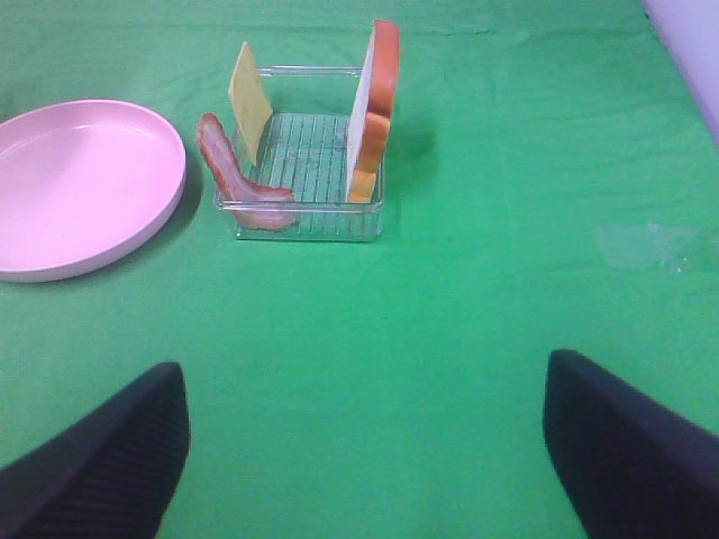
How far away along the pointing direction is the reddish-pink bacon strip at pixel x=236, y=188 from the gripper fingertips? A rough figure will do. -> 34 cm
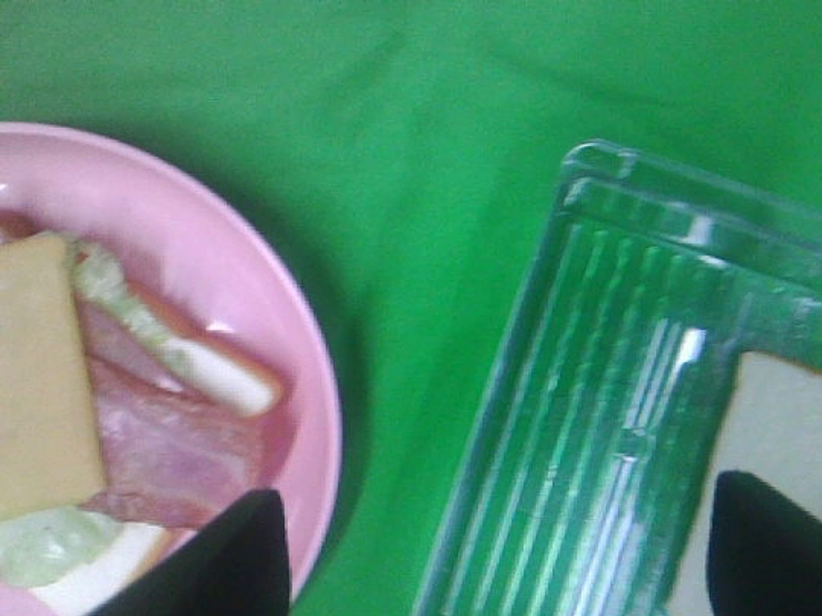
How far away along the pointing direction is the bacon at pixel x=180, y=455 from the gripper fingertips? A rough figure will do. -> 12 cm
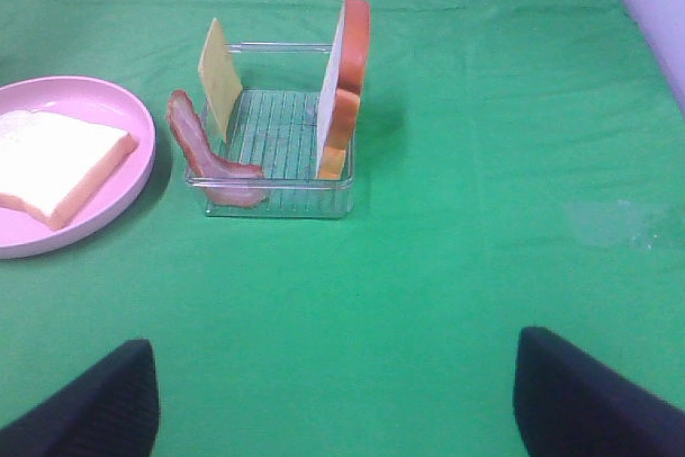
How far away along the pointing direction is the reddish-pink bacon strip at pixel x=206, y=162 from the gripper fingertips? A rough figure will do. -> 34 cm
